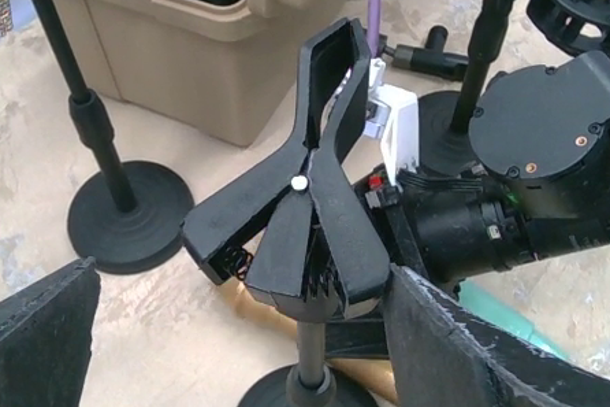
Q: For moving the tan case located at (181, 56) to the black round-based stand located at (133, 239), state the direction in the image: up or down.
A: down
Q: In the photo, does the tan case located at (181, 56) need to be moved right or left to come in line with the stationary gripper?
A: right
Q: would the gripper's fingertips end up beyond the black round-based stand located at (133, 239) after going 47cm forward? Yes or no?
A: yes
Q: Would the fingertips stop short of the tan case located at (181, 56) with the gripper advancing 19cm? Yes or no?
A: yes
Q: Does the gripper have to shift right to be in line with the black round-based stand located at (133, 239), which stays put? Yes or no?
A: no
